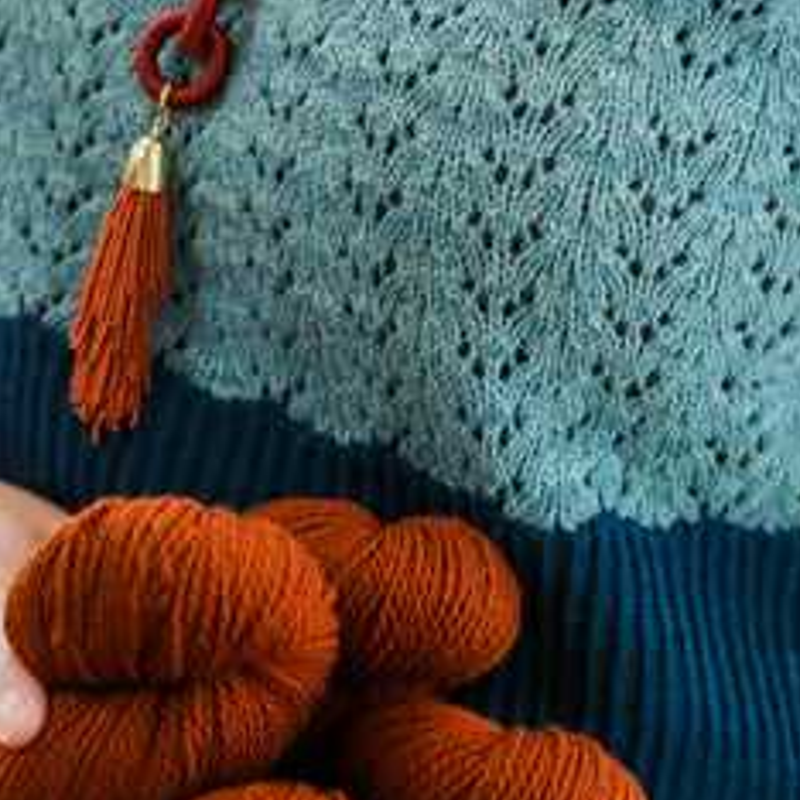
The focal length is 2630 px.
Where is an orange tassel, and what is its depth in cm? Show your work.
Pixel: (124, 295)
Edges: (97, 439), (152, 135)
Size in the image = √((152 - 97)² + (439 - 135)²) = 309 px
True size ≈ 9.6 cm
Depth = focal length · true size / size in the image = 2630 · 9.6 / 309 = 81.7 cm
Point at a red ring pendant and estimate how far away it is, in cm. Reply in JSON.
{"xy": [189, 42], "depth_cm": 80.8}
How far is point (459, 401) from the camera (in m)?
0.807
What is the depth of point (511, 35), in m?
0.781
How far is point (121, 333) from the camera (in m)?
0.817
